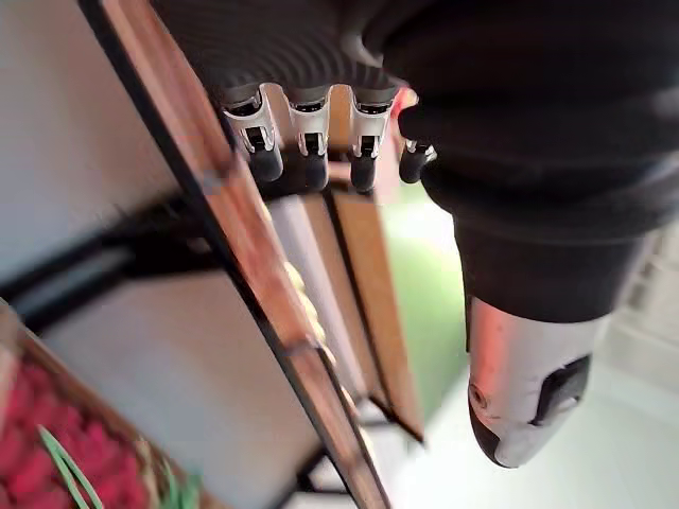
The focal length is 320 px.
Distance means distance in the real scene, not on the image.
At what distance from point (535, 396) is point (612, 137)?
0.219 feet

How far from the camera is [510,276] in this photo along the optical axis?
70 mm

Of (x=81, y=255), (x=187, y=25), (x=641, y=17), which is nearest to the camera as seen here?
(x=641, y=17)

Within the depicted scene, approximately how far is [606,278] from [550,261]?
12 millimetres

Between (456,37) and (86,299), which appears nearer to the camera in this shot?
(456,37)

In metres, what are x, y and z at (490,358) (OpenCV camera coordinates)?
(0.038, 0.025, 0.085)

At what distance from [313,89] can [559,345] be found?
0.113 metres

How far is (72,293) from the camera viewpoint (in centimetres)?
70.4

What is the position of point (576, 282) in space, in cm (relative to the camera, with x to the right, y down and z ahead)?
(4.6, 0.4, 6.5)

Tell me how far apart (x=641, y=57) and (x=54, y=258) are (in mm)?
914

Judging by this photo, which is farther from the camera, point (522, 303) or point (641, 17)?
point (522, 303)

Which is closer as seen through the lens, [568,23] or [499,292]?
[568,23]

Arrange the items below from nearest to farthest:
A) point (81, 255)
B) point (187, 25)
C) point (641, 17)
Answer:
point (641, 17), point (187, 25), point (81, 255)

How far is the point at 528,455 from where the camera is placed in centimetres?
10.2

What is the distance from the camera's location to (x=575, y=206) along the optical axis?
55 mm

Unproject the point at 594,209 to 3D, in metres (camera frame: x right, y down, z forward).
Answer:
(0.042, -0.009, 0.055)

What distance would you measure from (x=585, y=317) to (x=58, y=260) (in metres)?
0.904

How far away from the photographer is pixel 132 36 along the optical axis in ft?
0.714

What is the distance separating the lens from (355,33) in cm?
6.0

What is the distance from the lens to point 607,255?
6.1cm

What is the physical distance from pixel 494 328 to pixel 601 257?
0.092 ft

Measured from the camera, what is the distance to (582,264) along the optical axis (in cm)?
6.2

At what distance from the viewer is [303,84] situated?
0.081m
